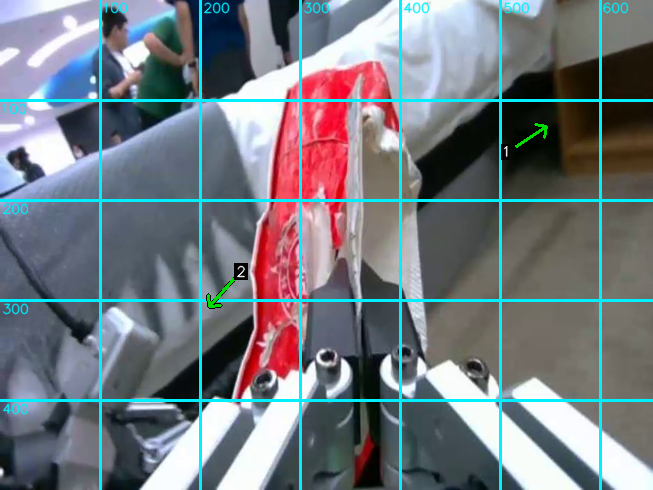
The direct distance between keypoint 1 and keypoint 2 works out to 150 centimeters.
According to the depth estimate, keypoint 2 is 55 centimeters from the camera.
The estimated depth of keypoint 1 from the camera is 142 centimeters.
